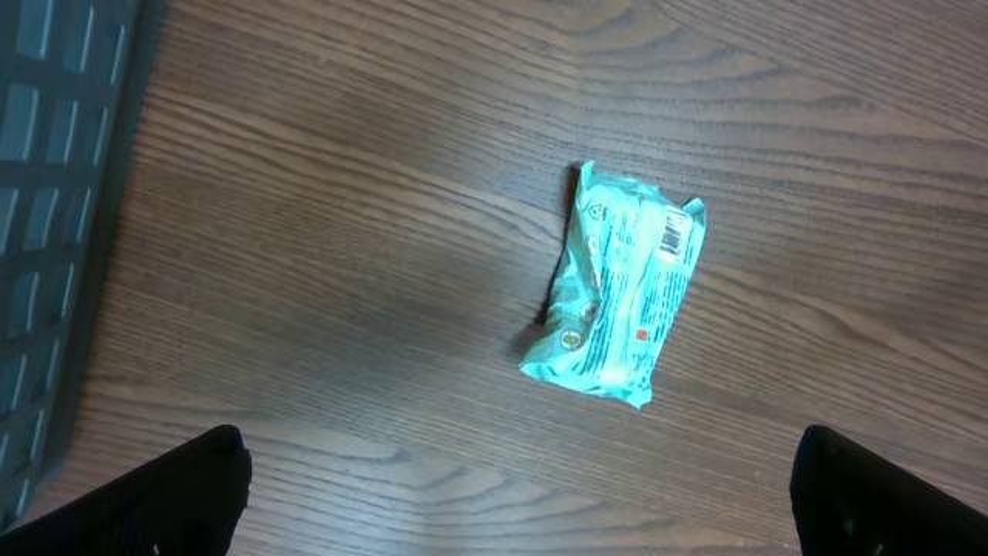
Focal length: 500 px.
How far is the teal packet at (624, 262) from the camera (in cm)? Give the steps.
Real span ~ 11.9 cm
Edge pixels: (584, 392), (648, 185)
Span in the image = sqrt((648 - 584)**2 + (392 - 185)**2) = 217 px
Depth = focal length * real span / span in the image = 500 * 11.9 / 217 = 27.4 cm
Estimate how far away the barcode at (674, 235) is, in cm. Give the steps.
Real span ~ 2.5 cm
Edge pixels: (670, 257), (680, 212)
Span in the image = sqrt((680 - 670)**2 + (257 - 212)**2) = 46 px
Depth = focal length * real span / span in the image = 500 * 2.5 / 46 = 27.2 cm
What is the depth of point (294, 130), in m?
0.27
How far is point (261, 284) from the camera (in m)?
0.28
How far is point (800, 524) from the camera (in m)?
0.09
